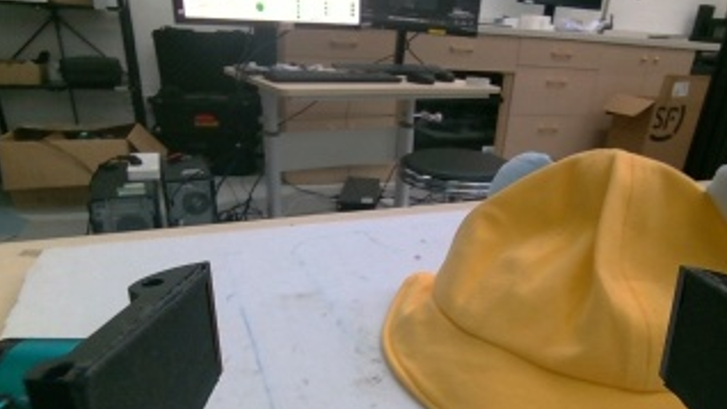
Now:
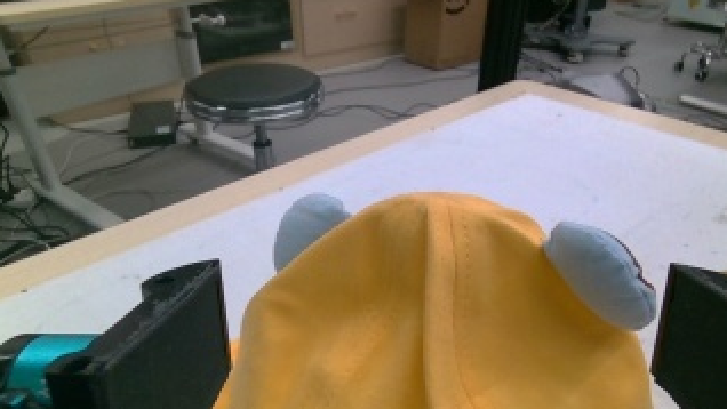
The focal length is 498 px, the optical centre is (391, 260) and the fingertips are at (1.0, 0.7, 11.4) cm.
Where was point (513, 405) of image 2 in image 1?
[659, 294]
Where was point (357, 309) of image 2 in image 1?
[546, 229]
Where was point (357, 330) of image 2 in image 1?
[544, 239]
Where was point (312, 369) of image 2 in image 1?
[504, 258]
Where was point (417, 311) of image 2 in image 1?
[593, 227]
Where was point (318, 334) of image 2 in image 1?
[513, 241]
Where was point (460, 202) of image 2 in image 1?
[642, 157]
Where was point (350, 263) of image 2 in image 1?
[548, 195]
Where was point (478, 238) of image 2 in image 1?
[653, 177]
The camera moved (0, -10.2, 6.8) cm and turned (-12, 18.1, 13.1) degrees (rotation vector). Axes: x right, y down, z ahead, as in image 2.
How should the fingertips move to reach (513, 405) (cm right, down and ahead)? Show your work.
Match in image 1: (659, 294)
Lens distortion: small
Without the rotation = (659, 294) rotated by (12, -18.1, -13.1) degrees = (473, 152)
Disparity in y = 152 − 405 = -253 px
Pixels from centre = 152 − 260 = -108 px
Depth = (focal length × move down − pixels from centre × move ahead) ÷ disparity = (498 × (-10.2) − (-108) × 6.8) ÷ (-253) = (-5079.6 − (-734.4)) ÷ (-253) = -4345.2 ÷ (-253) = 17.2 cm
Right of the camera = (x − centre x) × depth ÷ focal length = (513 − 391) × 17.2 ÷ 498 = 4.2 cm
Down from the camera = (y − centre y) × depth ÷ focal length = (405 − 260) × 17.2 ÷ 498 = 5.0 cm
Offset = (right, down, depth) − fingertips = (4.2, 5.0, 17.2) − (1.0, 0.7, 11.4) = (3.2, 4.3, 5.8) cm
Is that point where the fingertips would close? no
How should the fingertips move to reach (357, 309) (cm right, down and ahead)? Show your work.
Match in image 1: (546, 229)
Lens distortion: small
Without the rotation = (546, 229) rotated by (12, -18.1, -13.1) degrees = (365, 108)
Disparity in y = 108 − 309 = -201 px
Pixels from centre = 108 − 260 = -152 px
Depth = (focal length × move down − pixels from centre × move ahead) ÷ disparity = (498 × (-10.2) − (-152) × 6.8) ÷ (-201) = (-5079.6 − (-1033.6)) ÷ (-201) = -4046 ÷ (-201) = 20.1 cm
Right of the camera = (x − centre x) × depth ÷ focal length = (357 − 391) × 20.1 ÷ 498 = -1.4 cm
Down from the camera = (y − centre y) × depth ÷ focal length = (309 − 260) × 20.1 ÷ 498 = 2.0 cm
Offset = (right, down, depth) − fingertips = (-1.4, 2.0, 20.1) − (1.0, 0.7, 11.4) = (-2.4, 1.3, 8.7) cm
Is that point where the fingertips would close? no
